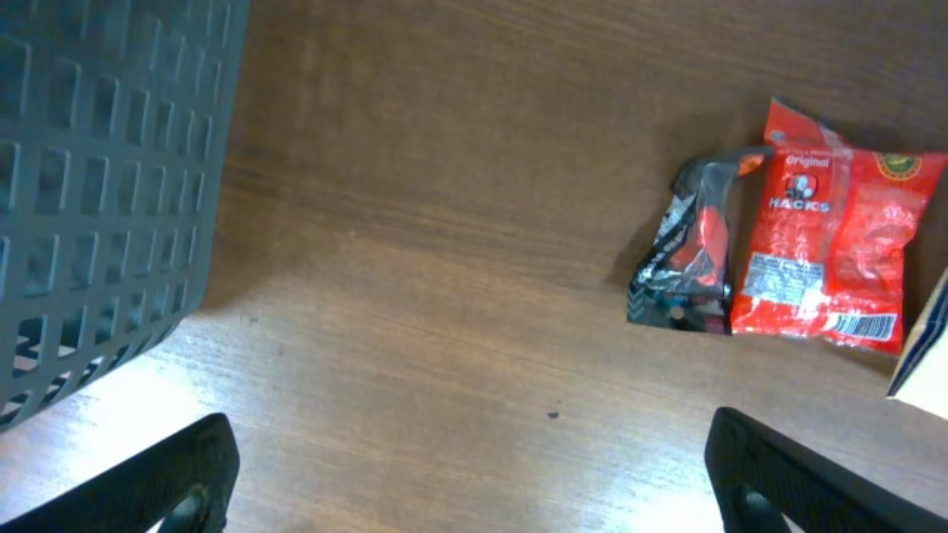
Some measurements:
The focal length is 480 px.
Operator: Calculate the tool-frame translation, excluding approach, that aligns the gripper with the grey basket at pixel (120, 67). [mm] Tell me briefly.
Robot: Move 167 mm left and 58 mm up.
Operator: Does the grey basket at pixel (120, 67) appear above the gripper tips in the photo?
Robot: Yes.
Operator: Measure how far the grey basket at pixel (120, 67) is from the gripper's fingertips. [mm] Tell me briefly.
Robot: approx 247 mm
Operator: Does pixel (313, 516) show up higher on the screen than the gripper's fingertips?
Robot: No.
